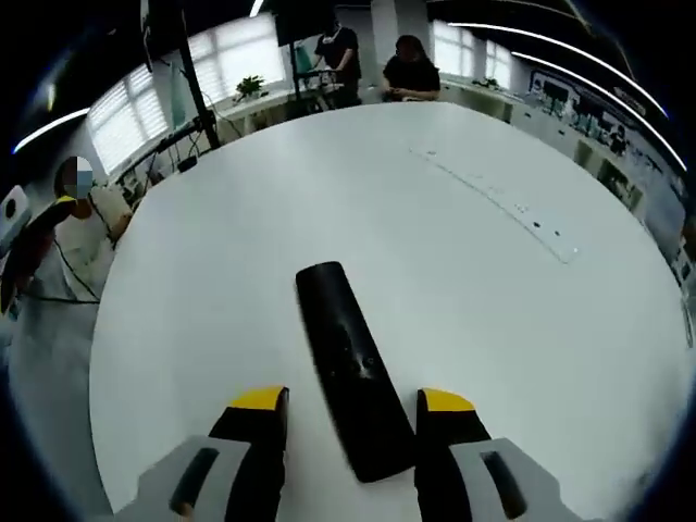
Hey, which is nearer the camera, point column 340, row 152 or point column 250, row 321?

point column 250, row 321

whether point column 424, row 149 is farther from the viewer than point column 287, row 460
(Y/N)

Y

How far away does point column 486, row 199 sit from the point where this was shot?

about 239 mm

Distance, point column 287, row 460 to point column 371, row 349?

about 92 mm

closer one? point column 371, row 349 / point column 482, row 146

point column 371, row 349

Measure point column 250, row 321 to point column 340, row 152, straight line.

about 310 mm

